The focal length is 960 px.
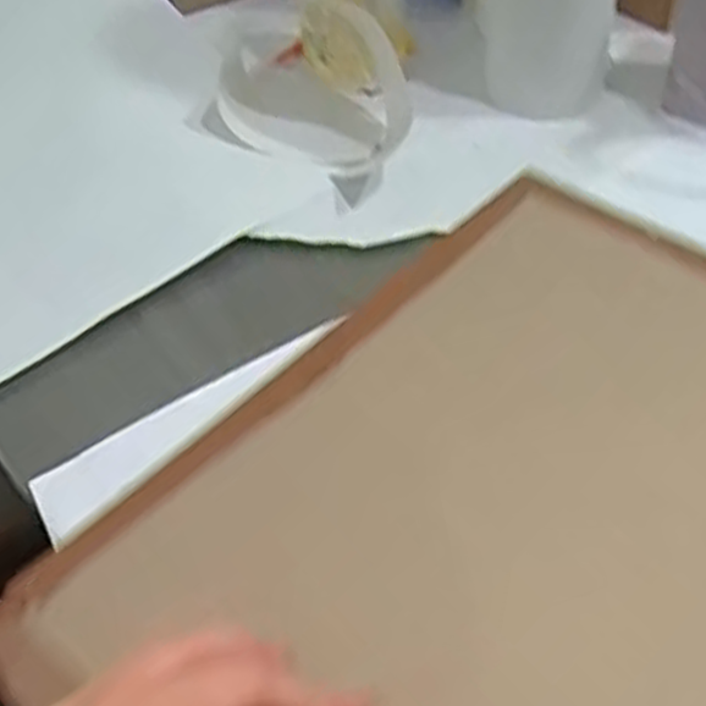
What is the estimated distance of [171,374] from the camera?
0.518 metres

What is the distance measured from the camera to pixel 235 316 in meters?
0.519

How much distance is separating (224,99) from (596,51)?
23.2 centimetres

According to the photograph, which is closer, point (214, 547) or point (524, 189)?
point (214, 547)

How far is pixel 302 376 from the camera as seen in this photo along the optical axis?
0.460 meters

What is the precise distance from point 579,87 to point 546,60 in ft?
0.097

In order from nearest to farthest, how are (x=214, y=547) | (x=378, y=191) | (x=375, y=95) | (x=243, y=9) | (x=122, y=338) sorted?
(x=214, y=547)
(x=122, y=338)
(x=378, y=191)
(x=375, y=95)
(x=243, y=9)

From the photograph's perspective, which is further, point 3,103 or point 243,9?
point 243,9

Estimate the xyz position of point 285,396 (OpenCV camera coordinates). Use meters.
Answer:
(-0.032, 0.020, 0.451)

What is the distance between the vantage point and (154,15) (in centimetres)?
70.9

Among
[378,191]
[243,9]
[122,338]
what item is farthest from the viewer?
[243,9]

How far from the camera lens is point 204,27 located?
28.83 inches

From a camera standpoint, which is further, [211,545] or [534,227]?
[534,227]

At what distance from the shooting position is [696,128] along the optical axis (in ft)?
1.897

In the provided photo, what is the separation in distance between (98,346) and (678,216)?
1.049ft

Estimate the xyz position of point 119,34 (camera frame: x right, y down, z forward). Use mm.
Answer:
(-169, -229, 694)

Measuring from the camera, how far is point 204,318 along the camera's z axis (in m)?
0.518

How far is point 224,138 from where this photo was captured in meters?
0.579

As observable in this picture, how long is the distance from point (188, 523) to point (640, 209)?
1.004 feet

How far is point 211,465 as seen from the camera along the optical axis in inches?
16.70

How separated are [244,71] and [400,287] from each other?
24.0cm

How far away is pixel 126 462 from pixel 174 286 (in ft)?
0.370

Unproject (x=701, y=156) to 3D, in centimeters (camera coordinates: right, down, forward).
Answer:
(20.5, -11.5, 55.7)
